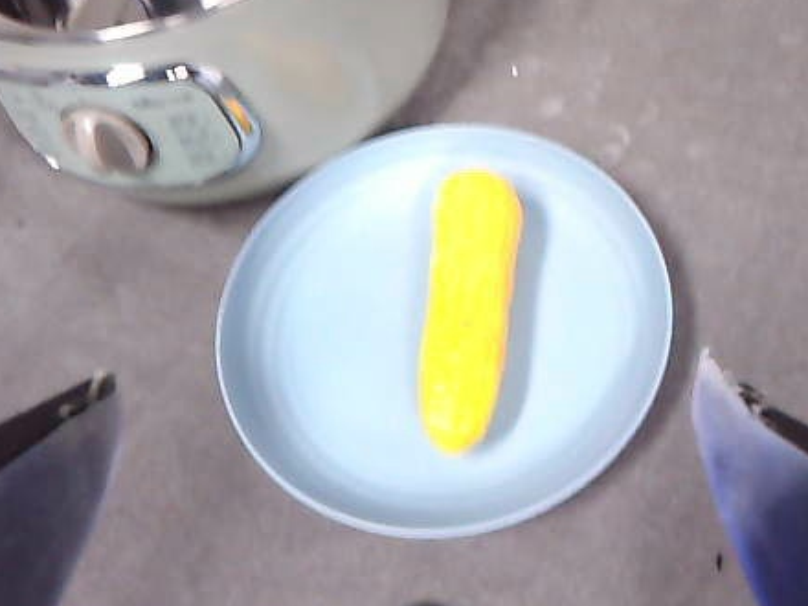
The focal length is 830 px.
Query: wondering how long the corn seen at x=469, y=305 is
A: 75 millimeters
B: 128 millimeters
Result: B: 128 millimeters
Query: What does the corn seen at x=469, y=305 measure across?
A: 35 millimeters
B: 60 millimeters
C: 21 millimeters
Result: A: 35 millimeters
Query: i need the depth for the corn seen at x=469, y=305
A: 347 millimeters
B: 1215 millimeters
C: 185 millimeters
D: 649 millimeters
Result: A: 347 millimeters
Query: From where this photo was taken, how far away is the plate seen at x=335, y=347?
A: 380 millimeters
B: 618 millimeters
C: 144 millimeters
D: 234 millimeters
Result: A: 380 millimeters
